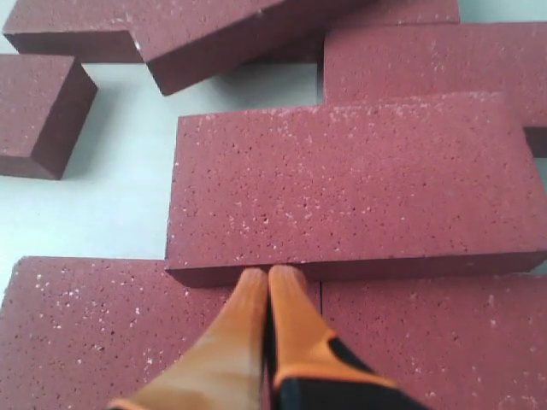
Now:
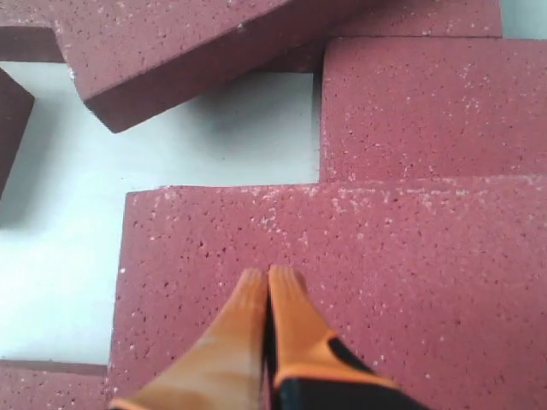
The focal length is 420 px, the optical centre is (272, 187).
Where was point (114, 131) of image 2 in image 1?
[164, 94]
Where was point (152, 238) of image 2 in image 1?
[198, 143]
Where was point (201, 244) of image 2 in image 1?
[233, 146]
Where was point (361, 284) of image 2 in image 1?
[352, 164]
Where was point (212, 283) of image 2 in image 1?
[242, 168]
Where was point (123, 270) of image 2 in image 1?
[177, 163]
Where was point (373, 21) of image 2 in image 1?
[360, 16]
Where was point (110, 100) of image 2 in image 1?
[165, 64]
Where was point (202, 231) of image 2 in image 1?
[234, 138]
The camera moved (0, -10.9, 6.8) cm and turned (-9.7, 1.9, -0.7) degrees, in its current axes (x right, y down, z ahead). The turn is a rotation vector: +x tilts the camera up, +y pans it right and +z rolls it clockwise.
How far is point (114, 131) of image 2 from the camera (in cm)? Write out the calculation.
Same point in image 1: (164, 94)
Lens distortion: small
With the camera's turn undone = (164, 94) rotated by (9.7, -1.9, 0.7) degrees = (144, 13)
Parallax in y = 13 - 131 = -118 px
Pixels from centre = 13 - 187 = -174 px
Depth = (focal length × move down - pixels from centre × move ahead) / parallax = (420 × (-10.9) - (-174) × 6.8) / (-118) = (-4578 - (-1183.2)) / (-118) = -3394.8 / (-118) = 28.8 cm
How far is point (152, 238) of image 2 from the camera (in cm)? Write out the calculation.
Same point in image 1: (198, 143)
Lens distortion: small
With the camera's turn undone = (198, 143) rotated by (9.7, -1.9, 0.7) degrees = (182, 68)
Parallax in y = 68 - 238 = -170 px
Pixels from centre = 68 - 187 = -119 px
Depth = (focal length × move down - pixels from centre × move ahead) / parallax = (420 × (-10.9) - (-119) × 6.8) / (-170) = (-4578 - (-809.2)) / (-170) = -3768.8 / (-170) = 22.2 cm
